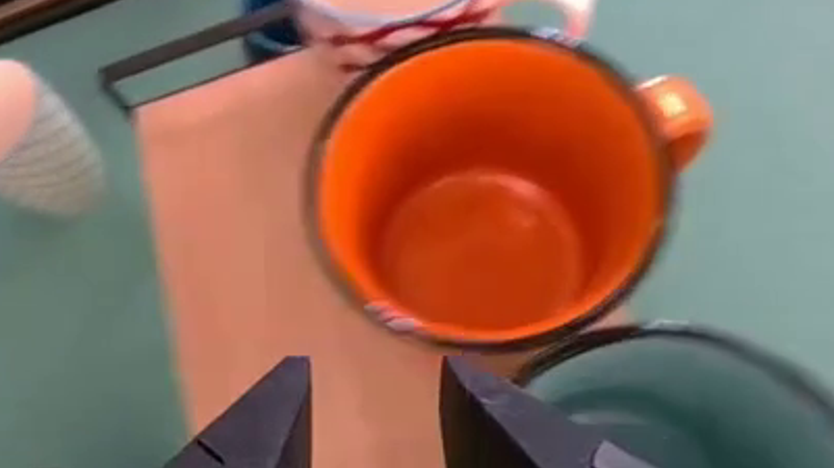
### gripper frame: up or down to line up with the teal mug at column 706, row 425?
down

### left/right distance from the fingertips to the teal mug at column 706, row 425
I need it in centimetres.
11.9cm right

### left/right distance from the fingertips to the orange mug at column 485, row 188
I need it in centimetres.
5.8cm right

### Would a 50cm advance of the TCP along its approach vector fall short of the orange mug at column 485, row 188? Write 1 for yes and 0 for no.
0

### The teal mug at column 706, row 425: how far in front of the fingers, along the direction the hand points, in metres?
0.101m

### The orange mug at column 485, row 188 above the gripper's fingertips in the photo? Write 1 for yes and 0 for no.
1

